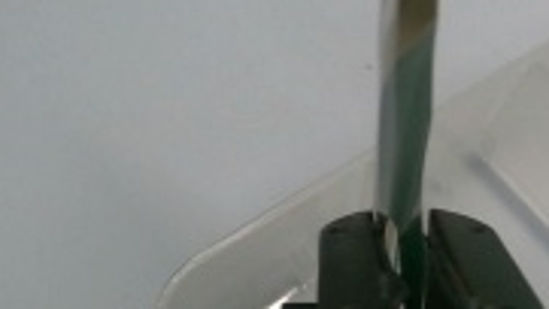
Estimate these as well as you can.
Query: In terms of depth, which comes first from the camera: pixel [362, 25] or pixel [104, 234]?
Result: pixel [104, 234]
Query: Can you tell how far pixel [210, 143] is from the camera, in centimetres? Leave out the unit.
Result: 29
Query: What depth would a depth sensor at the camera report for pixel [523, 240], in centimetres? Leave out the unit.
Result: 27
Query: Distance between pixel [523, 240] and pixel [222, 231] please
[centimetres] Leave out the unit.
Result: 13
Query: Is pixel [77, 68] out past 70 cm from the camera? True or false?
Result: false
